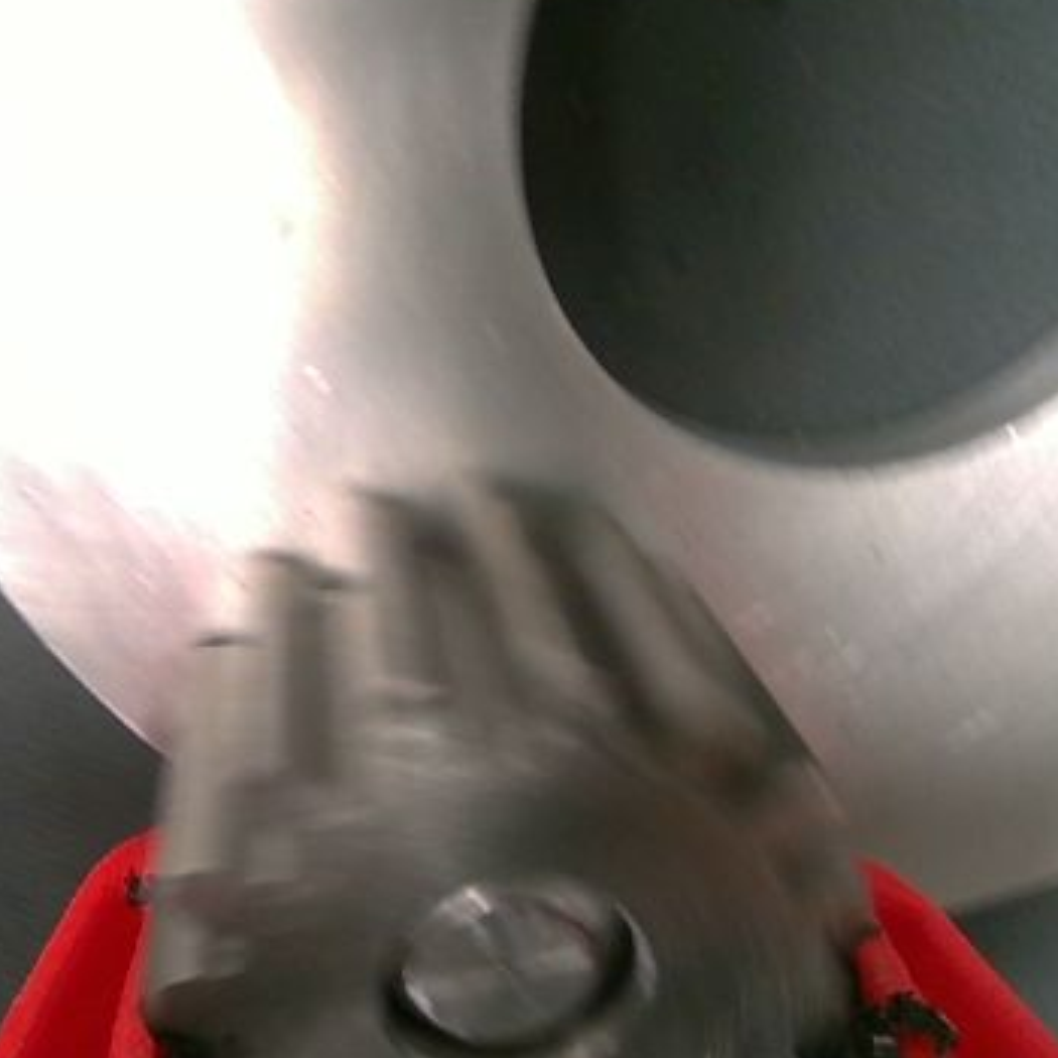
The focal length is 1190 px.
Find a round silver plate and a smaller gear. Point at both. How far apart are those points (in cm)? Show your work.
Round silver plate: at (155, 131), depth ~ 7.3 cm
Smaller gear: at (509, 893), depth ~ 6.7 cm
Difference in the image plane ~ 5.0 cm
Depth difference = 7.3 - 6.7 = 0.6 cm
Distance = sqrt(difference in the image plane**2 + depth difference**2) = sqrt(5.0**2 + 0.6**2) = 5.0 cm
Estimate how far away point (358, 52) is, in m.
0.072
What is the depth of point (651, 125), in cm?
8.2
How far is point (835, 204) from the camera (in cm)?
8.6
